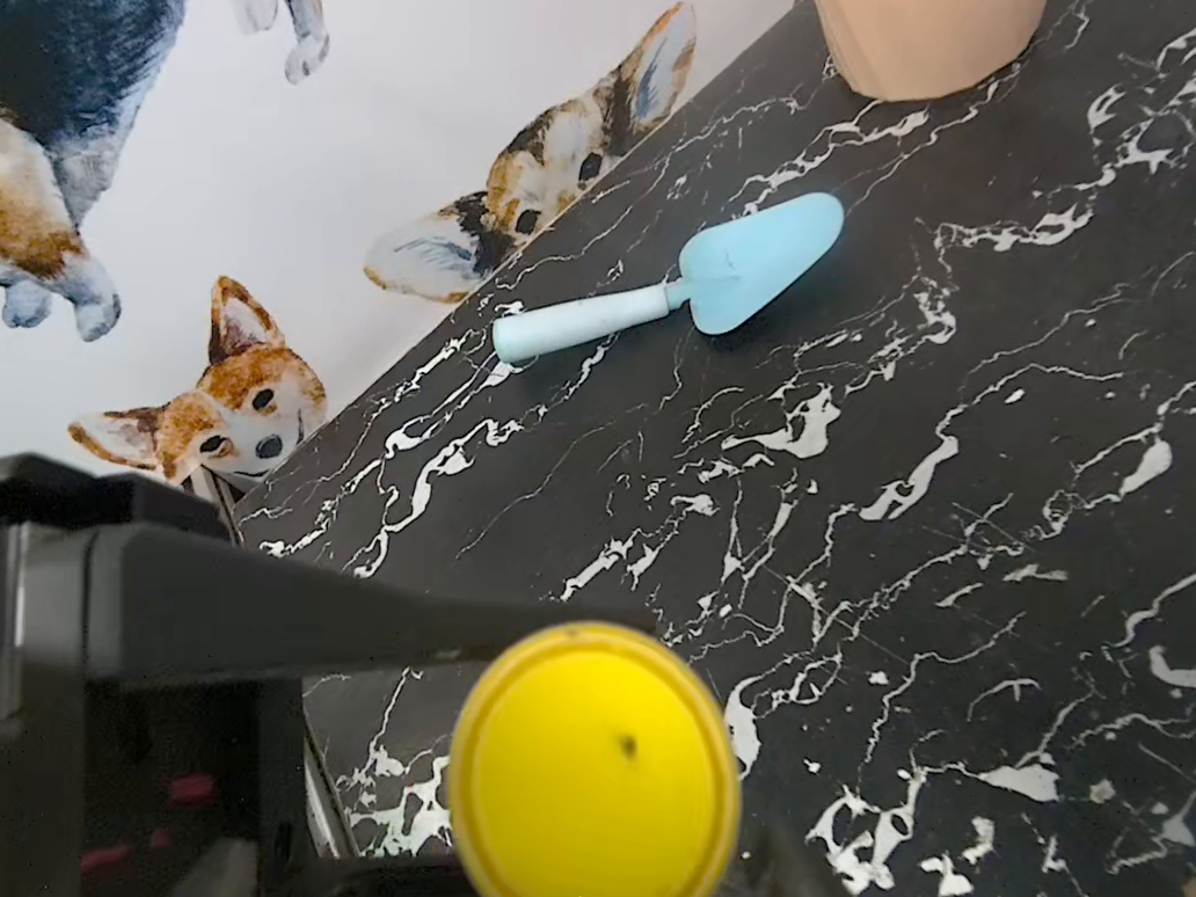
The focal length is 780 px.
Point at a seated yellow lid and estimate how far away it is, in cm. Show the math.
Pixel: (595, 774)
Edge pixels: (450, 799), (737, 780)
Apparent span = sqrt((737 - 450)**2 + (799 - 780)**2) = 288 px
Physical span ~ 3.3 cm
Depth = focal length * physical span / apparent span = 780 * 3.3 / 288 = 8.9 cm
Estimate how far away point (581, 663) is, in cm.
9.2
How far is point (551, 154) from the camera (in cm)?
56.3
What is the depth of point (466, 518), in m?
0.441
